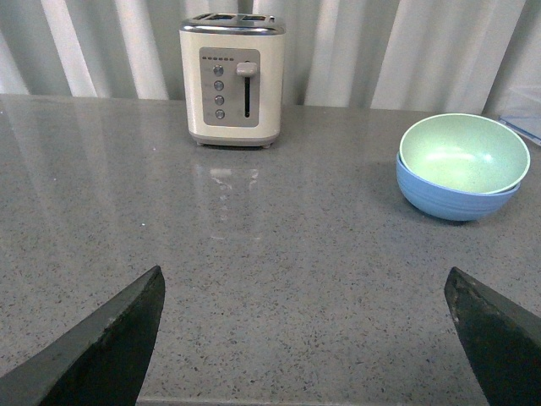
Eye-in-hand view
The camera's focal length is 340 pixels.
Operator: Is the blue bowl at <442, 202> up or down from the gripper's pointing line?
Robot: In the tool frame, the vertical direction toward the blue bowl at <442, 202> is down.
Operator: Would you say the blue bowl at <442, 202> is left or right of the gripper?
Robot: Relative to the gripper, the blue bowl at <442, 202> is on the right.
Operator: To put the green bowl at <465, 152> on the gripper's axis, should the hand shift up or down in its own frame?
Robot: To aim directly at the green bowl at <465, 152>, the end effector must shift, in its own frame, down.
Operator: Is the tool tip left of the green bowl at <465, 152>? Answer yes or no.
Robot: yes
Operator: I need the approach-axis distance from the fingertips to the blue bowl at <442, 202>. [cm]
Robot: The gripper's remaining advance to be level with the blue bowl at <442, 202> is 23.5 cm.
